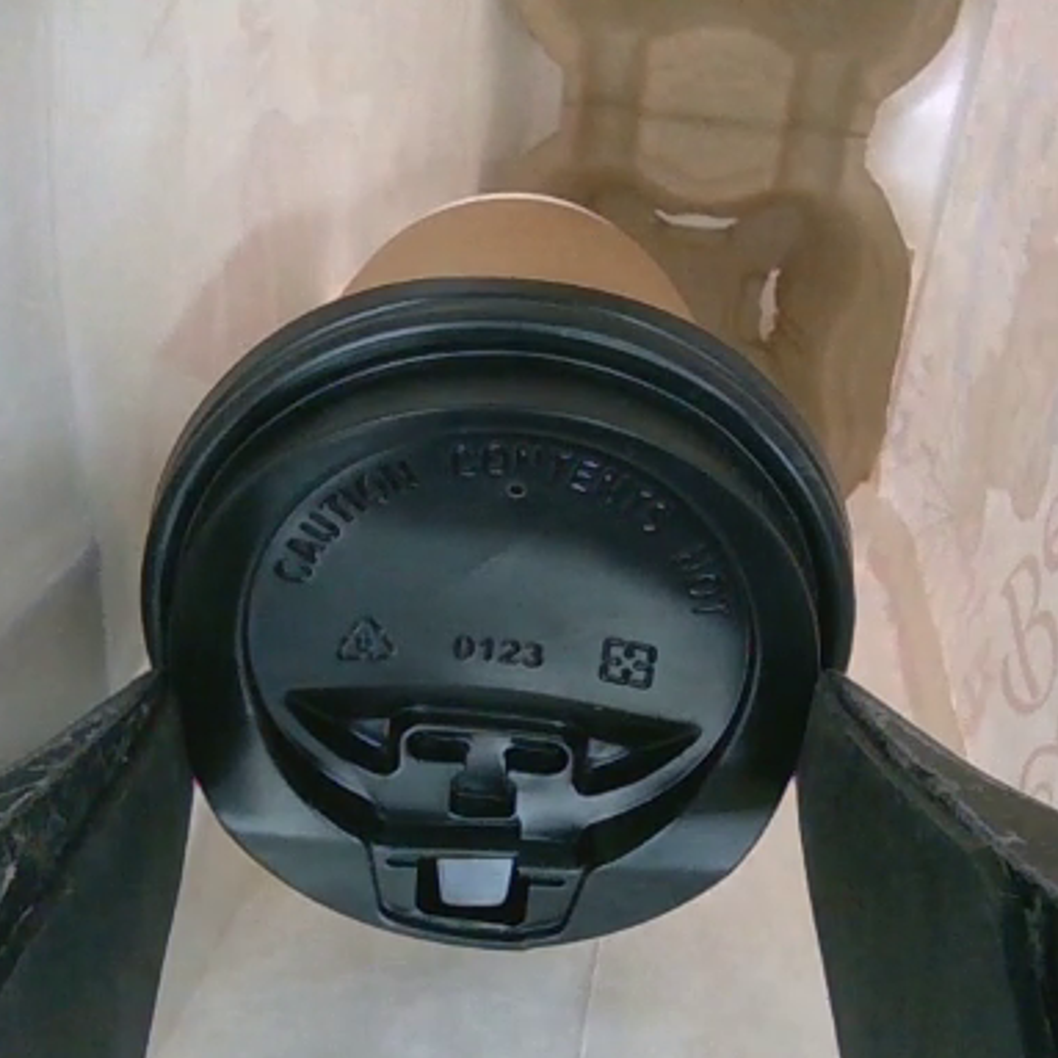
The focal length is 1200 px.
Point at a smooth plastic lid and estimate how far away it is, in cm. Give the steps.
Location: (495, 592)
Edge pixels: (147, 613), (849, 613)
Span in the image = 849 - 147 = 702 px
Physical span ≈ 8.0 cm
Distance from the camera = focal length * physical span / span in the image = 1200 * 8.0 / 702 = 13.7 cm
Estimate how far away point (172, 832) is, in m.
0.130
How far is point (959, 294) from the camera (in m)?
0.226
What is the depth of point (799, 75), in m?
0.216
